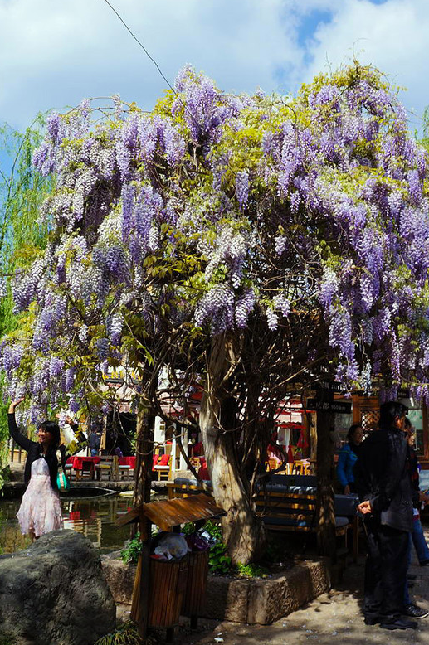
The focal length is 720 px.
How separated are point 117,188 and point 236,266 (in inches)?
64.4

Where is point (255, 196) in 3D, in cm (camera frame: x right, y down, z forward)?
(38, -117, 661)

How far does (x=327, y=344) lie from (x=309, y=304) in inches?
17.3

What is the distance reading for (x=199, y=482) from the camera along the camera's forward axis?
329 inches

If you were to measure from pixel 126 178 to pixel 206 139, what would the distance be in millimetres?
912

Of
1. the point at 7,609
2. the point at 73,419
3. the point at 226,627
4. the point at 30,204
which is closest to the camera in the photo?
the point at 7,609

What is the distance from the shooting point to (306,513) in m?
8.73

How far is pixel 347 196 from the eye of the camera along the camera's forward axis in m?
6.09

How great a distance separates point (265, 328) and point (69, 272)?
6.72 feet

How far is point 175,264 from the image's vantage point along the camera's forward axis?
6.34 m

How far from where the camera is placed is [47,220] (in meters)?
7.25

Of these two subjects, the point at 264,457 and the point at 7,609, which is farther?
the point at 264,457

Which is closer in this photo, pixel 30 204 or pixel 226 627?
pixel 226 627

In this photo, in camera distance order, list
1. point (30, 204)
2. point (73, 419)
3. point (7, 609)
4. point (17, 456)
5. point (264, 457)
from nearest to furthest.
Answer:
1. point (7, 609)
2. point (264, 457)
3. point (73, 419)
4. point (30, 204)
5. point (17, 456)

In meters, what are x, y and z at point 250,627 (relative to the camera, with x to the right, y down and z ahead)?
(0.31, 2.64, 6.34)

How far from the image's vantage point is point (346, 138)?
6755 millimetres

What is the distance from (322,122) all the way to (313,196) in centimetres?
103

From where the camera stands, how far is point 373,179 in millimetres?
6308

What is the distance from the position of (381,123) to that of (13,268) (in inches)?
183

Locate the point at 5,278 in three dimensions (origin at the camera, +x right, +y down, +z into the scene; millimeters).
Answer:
(-2256, -473, 7739)

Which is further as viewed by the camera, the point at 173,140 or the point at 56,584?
the point at 173,140

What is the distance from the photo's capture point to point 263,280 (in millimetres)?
6822

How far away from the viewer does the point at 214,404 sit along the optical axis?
24.1 ft
